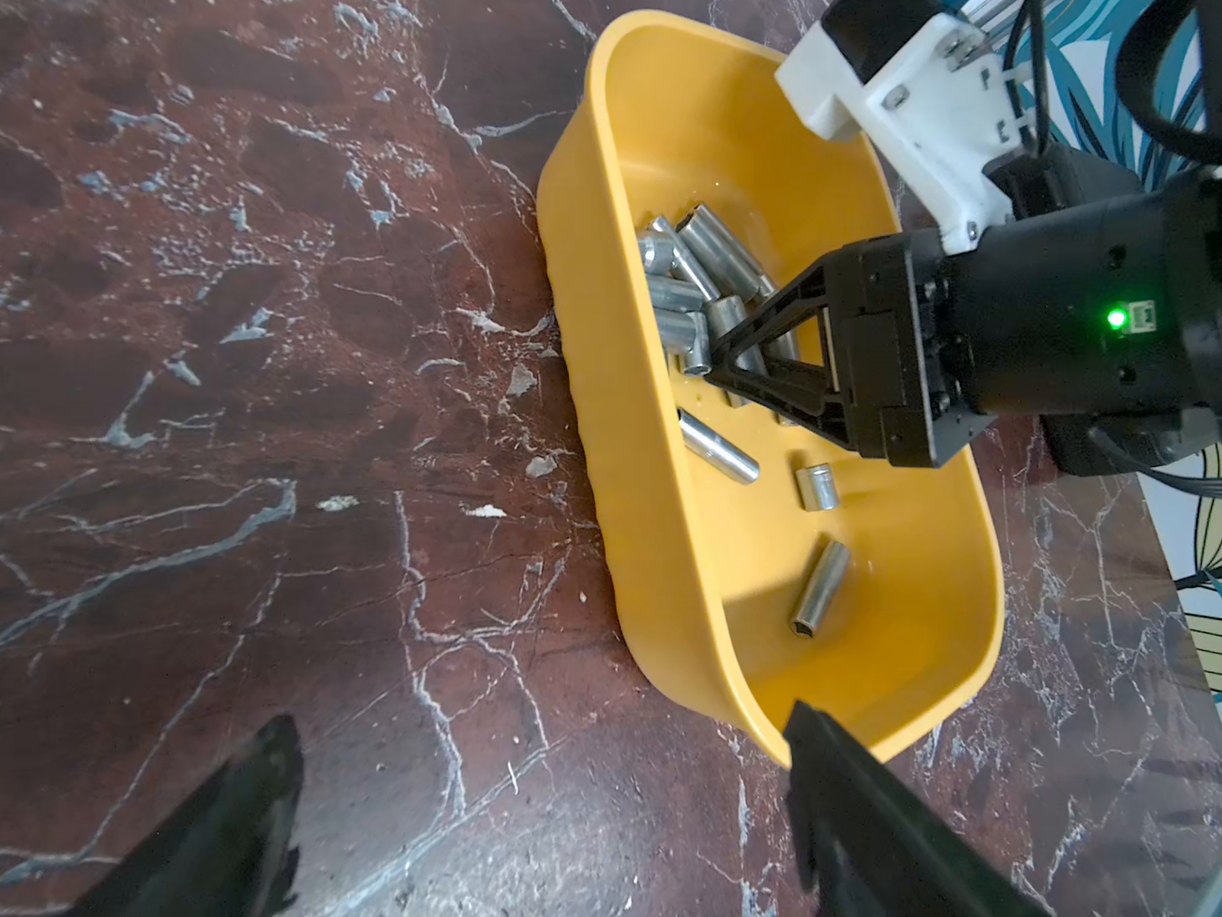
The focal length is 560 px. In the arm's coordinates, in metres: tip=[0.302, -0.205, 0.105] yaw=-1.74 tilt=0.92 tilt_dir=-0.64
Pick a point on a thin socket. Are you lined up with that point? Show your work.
Thin socket: at (830, 571)
Spot straight below the gripper: (394, 683)
Offset right in the picture ≈ 0.194 m
Offset up in the picture ≈ 0.035 m
Picture right, in the arm's axes = (cos(yaw), sin(yaw)) = (cos(-1.74), sin(-1.74)) = (-0.168, -0.986)
Picture up, in the arm's axes = (-sin(yaw), cos(yaw)) = (0.986, -0.168)
Move = offset right · picture right + offset up · picture up = 0.194 · (-0.168, -0.986) + 0.035 · (0.986, -0.168) = (0.002, -0.197) m
Target = tip + move = (0.302, -0.205) + (0.002, -0.197) = (0.304, -0.402) m
Distance to move = √(0.002² + (-0.197)²) = 0.197 m
Lined up (within 0.02 m)? 0.197 ≥ 0.02, so no
